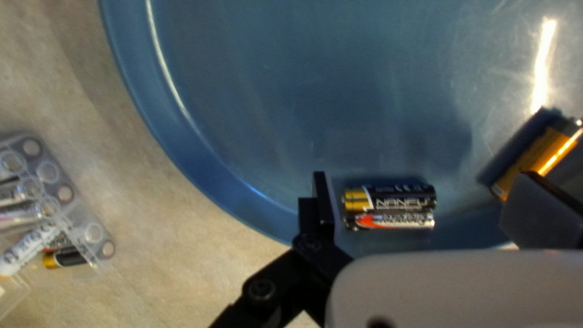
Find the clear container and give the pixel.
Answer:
(69, 212)

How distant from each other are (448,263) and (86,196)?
0.716ft

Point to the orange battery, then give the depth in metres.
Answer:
[537,154], 0.157 metres

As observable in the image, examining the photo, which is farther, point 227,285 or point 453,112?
point 227,285

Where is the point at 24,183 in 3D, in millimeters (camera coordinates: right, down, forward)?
(-146, 7, 175)

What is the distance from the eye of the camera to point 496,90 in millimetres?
153

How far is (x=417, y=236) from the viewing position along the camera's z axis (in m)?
0.188

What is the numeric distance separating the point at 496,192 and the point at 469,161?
0.022 meters

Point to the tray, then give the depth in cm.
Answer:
(273, 109), 16.6 cm

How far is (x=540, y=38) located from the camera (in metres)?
0.140

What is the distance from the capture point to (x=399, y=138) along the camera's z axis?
0.169 metres

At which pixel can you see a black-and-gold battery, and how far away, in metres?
[389,199], 0.174 metres

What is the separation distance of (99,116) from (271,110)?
0.323ft

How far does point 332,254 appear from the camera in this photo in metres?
0.100

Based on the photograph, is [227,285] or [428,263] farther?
[227,285]

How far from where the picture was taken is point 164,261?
9.27 inches

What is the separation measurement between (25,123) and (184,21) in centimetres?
11.9

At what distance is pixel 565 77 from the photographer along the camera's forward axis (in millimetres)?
147

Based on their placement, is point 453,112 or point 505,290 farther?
point 453,112

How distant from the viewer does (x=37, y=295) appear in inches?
10.63

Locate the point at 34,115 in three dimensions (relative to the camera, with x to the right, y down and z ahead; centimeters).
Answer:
(-14.7, -3.1, 18.3)
